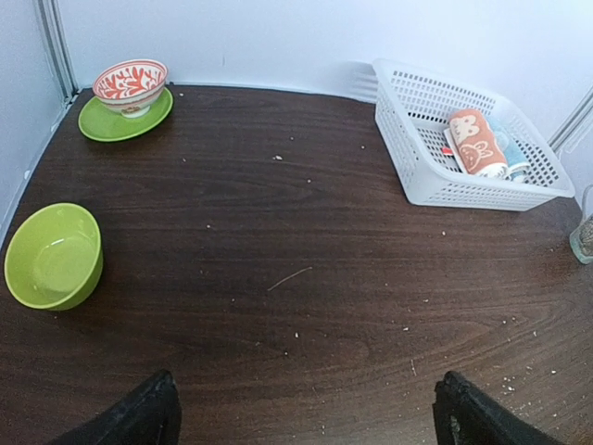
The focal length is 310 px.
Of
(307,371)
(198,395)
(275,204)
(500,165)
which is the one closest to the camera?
(198,395)

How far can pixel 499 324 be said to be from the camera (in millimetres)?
345

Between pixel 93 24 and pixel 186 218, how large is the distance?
40.3 centimetres

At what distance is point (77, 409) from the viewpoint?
204 mm

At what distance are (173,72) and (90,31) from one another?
0.592 ft

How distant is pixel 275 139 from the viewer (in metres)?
0.44

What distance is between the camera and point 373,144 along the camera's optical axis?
477mm

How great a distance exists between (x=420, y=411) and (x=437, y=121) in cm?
49.4

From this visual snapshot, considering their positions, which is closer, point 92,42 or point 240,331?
point 240,331

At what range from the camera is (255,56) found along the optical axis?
47.7 cm

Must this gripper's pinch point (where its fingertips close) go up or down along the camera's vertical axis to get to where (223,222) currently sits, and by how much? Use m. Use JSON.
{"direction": "up", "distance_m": 0.064}

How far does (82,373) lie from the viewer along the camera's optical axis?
0.22m

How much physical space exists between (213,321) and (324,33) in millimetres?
465

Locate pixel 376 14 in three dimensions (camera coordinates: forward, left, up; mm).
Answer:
(421, -120, 359)

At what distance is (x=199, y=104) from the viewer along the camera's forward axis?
0.45m

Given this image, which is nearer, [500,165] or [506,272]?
[506,272]

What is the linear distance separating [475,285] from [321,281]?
215 millimetres

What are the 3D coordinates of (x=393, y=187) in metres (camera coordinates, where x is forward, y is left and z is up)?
(0.433, -0.128, 0.063)

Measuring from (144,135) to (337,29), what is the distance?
352mm

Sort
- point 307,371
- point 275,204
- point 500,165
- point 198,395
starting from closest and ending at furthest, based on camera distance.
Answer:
point 198,395 < point 307,371 < point 275,204 < point 500,165

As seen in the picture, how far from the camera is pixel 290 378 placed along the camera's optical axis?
0.886ft

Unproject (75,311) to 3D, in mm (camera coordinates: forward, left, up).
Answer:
(252, 233, -82)

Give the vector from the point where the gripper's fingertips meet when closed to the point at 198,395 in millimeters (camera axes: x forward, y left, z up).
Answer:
(151, 96, -94)

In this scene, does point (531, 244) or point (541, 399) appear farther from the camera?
point (531, 244)

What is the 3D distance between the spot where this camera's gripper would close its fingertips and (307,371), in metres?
0.20

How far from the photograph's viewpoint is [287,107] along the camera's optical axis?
487 millimetres

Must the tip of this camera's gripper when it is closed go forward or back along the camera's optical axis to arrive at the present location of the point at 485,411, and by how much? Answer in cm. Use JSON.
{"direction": "back", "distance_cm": 2.9}
